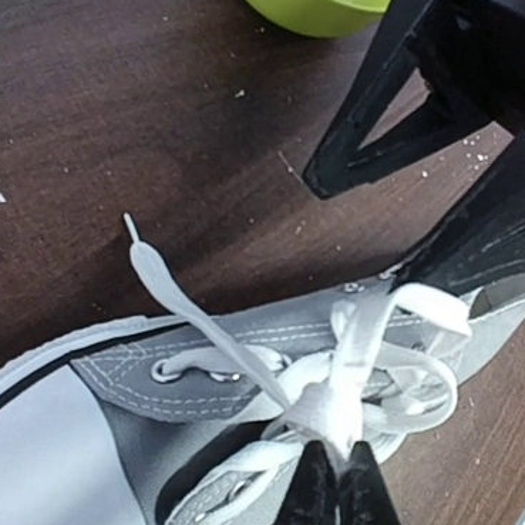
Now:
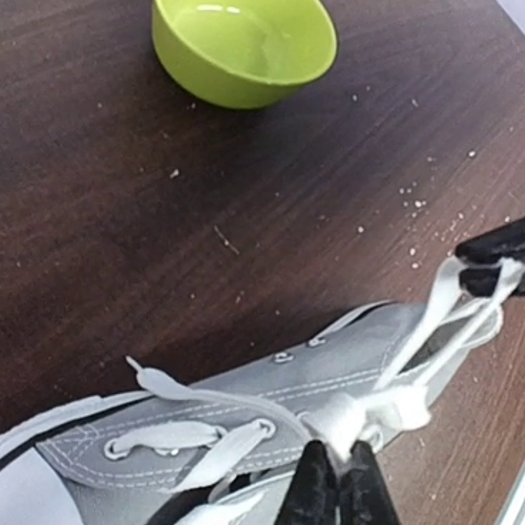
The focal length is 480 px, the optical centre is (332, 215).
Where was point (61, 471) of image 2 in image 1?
[99, 392]
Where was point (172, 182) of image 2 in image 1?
[237, 102]
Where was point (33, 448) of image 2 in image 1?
[67, 365]
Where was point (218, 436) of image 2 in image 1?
[283, 364]
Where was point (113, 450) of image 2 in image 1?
[161, 371]
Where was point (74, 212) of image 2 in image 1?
[131, 121]
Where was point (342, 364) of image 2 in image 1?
hidden
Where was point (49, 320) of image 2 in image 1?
[94, 232]
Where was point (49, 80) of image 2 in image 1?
out of view
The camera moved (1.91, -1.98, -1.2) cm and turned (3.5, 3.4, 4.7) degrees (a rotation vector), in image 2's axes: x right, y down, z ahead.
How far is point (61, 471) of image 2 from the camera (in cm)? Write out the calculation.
Same point in image 1: (99, 392)
Lens distortion: too large to triangulate
Depth: about 11.8 cm
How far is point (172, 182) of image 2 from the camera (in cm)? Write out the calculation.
Same point in image 1: (237, 102)
Lens distortion: too large to triangulate
Depth: about 23.5 cm
